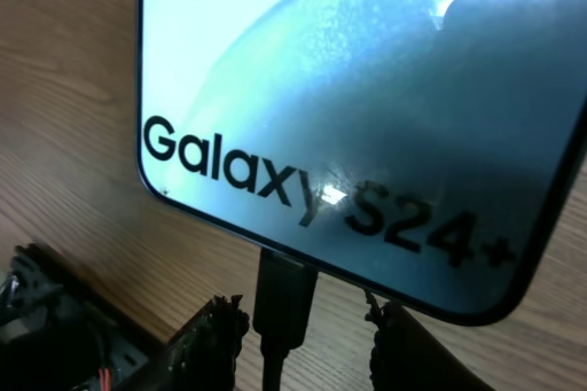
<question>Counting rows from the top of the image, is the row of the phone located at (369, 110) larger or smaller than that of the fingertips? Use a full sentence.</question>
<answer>The row number is smaller for the phone located at (369, 110).</answer>
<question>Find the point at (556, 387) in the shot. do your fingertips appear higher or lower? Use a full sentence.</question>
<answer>The fingertips are higher in the shot.</answer>
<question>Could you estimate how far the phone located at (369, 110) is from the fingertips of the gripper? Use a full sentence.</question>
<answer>The gap between the jaw tips and the phone located at (369, 110) is about 0.061 m.</answer>
